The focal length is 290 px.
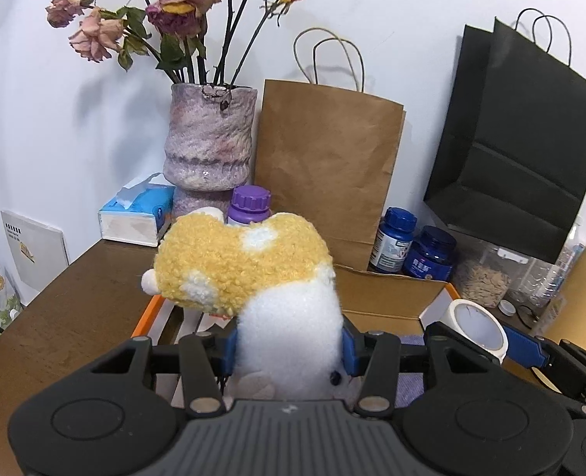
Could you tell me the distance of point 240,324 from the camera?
122 mm

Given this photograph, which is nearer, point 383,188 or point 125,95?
point 383,188

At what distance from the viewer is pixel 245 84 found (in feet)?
1.401

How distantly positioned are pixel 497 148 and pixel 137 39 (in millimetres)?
504

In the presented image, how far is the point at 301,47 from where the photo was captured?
387 mm

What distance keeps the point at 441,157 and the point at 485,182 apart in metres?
0.099

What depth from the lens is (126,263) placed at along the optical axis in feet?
1.188

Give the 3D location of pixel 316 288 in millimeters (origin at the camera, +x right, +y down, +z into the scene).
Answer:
(11, 23, 129)

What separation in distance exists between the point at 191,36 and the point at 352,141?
251 mm

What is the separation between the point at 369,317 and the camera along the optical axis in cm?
36.3

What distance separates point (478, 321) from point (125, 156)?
63.1 centimetres

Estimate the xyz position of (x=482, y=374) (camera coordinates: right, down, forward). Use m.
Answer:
(0.055, 0.038, 0.063)

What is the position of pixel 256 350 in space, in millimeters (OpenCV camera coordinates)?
(-15, 46, 112)

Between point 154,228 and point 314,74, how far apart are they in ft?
1.120

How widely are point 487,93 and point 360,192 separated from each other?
23.9 cm

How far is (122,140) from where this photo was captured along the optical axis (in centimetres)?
49.7

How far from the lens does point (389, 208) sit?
46.1 centimetres

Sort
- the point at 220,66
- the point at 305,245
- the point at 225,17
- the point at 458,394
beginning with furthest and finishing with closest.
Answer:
the point at 225,17
the point at 220,66
the point at 305,245
the point at 458,394

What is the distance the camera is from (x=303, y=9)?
0.356m

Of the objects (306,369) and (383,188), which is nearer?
(306,369)

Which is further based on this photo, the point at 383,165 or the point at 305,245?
the point at 383,165

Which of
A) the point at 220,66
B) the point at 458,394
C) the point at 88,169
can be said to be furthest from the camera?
the point at 88,169

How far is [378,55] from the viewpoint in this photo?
1.238 ft
